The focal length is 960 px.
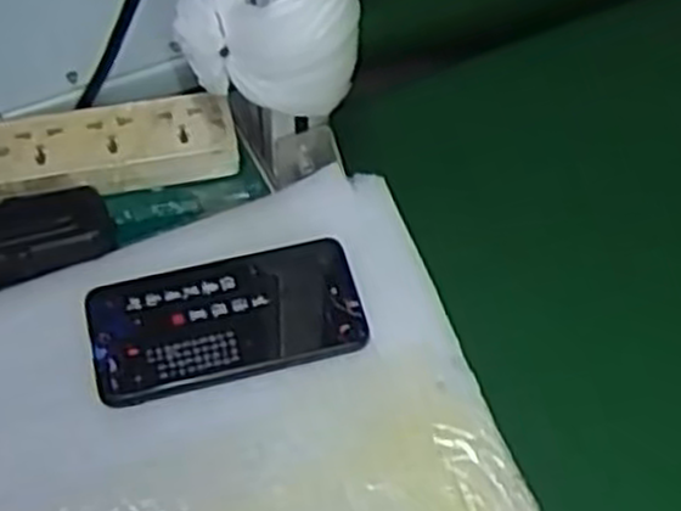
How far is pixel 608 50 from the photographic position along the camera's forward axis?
71.1 centimetres

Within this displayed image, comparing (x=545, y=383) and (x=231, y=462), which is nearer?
(x=231, y=462)

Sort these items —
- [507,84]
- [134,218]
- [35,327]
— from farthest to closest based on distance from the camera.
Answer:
[507,84] → [134,218] → [35,327]

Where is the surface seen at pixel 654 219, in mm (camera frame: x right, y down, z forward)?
(238, -27, 728)

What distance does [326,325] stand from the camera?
55.8 cm

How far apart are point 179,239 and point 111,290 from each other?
5.5cm

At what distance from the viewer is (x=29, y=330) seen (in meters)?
0.566

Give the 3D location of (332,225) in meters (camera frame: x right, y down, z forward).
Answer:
(-0.005, -0.018, 0.592)

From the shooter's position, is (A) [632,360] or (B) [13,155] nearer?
(B) [13,155]

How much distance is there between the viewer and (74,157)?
611 millimetres

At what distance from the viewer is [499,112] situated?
28.68 inches

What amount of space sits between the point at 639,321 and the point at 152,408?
400 millimetres

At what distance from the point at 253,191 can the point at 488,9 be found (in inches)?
10.97

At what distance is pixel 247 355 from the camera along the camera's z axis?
542 mm

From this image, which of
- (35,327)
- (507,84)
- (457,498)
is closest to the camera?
(457,498)

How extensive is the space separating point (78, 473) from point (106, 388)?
49mm

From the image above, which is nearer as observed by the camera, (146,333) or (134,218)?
(146,333)

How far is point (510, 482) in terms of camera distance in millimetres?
519

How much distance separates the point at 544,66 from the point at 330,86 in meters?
0.241

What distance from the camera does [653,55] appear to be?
710 mm

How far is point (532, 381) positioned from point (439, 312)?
0.239 m

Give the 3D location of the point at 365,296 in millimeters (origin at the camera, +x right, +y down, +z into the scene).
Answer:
(15, 24, 571)

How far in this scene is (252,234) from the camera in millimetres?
590
